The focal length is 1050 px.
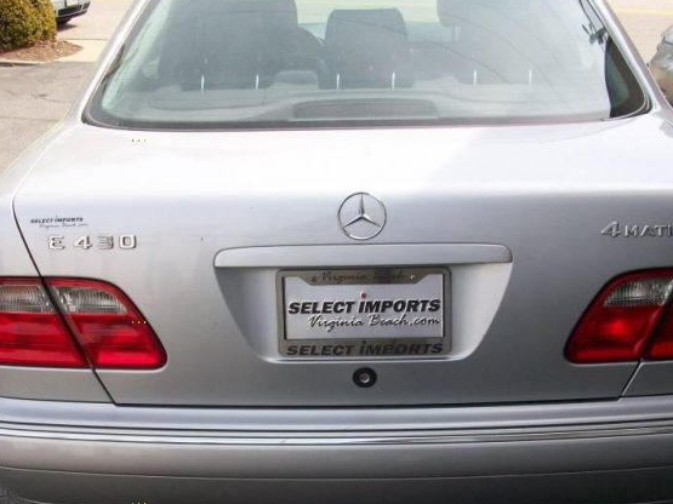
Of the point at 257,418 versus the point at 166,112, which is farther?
the point at 166,112

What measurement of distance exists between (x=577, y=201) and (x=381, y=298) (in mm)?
491

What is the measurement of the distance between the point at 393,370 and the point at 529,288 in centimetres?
36

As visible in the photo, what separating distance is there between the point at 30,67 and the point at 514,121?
10.5 meters

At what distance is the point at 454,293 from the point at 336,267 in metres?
0.27

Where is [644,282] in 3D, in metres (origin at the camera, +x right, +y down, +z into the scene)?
(0.70, 0.07, 2.35)

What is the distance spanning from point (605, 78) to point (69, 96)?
27.7 ft

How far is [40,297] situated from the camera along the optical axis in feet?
7.99

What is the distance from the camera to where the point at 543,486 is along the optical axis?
2.35 meters

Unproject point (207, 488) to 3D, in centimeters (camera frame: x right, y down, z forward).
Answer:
(-29, 54, 238)

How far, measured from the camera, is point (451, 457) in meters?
2.32

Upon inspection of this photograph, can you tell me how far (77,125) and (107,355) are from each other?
0.88 metres

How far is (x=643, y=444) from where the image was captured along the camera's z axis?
234cm

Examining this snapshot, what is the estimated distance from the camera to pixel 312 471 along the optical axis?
2.33m

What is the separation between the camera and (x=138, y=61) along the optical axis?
3.25 m

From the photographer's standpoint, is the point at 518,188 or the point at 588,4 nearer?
the point at 518,188

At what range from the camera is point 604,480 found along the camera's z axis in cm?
235

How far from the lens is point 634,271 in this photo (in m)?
2.33

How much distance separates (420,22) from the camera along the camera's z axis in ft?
10.8

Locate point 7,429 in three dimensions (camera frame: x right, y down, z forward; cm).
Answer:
(-77, 42, 248)

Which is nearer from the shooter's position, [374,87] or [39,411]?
[39,411]
